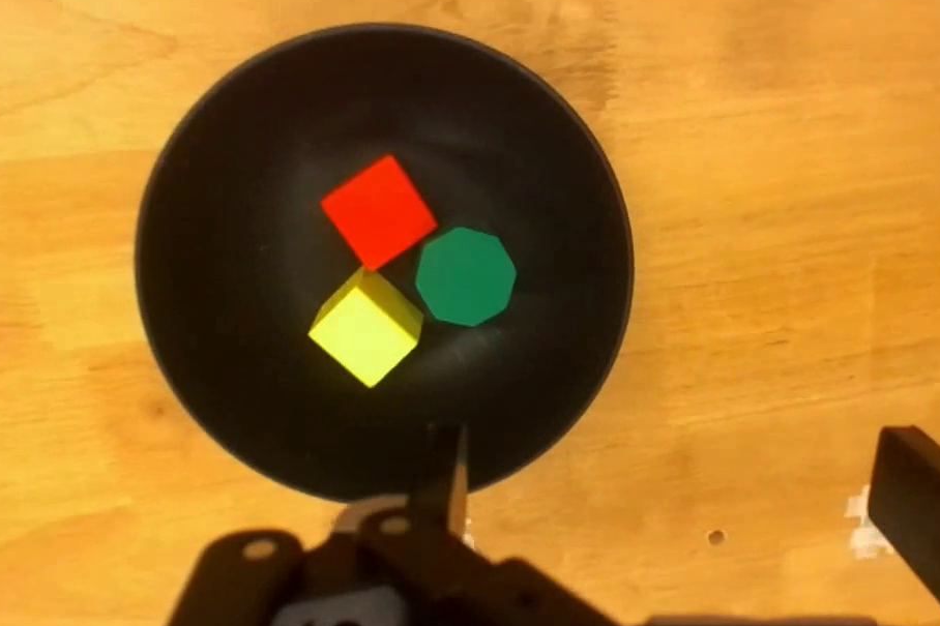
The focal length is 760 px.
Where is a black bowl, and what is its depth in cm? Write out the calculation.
Pixel: (361, 92)
Edges: (137, 283), (629, 236)
Span in the image = sqrt((629 - 137)^2 + (283 - 236)^2) = 494 px
Real span ≈ 16.6 cm
Depth = focal length * real span / span in the image = 760 * 16.6 / 494 = 25.5 cm
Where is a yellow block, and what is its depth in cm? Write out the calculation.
Pixel: (366, 323)
Edges: (332, 295), (403, 357)
Span in the image = sqrt((403 - 332)^2 + (357 - 295)^2) = 94 px
Real span ≈ 3.5 cm
Depth = focal length * real span / span in the image = 760 * 3.5 / 94 = 28.3 cm
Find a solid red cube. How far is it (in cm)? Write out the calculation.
Pixel: (376, 209)
Edges: (354, 177), (405, 250)
Span in the image = sqrt((405 - 354)^2 + (250 - 177)^2) = 89 px
Real span ≈ 3.3 cm
Depth = focal length * real span / span in the image = 760 * 3.3 / 89 = 28.2 cm
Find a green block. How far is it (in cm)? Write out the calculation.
Pixel: (467, 271)
Edges: (442, 235), (488, 318)
Span in the image = sqrt((488 - 442)^2 + (318 - 235)^2) = 95 px
Real span ≈ 3.9 cm
Depth = focal length * real span / span in the image = 760 * 3.9 / 95 = 31.2 cm
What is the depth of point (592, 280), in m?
0.289
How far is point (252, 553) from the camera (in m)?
0.105
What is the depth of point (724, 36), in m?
0.318
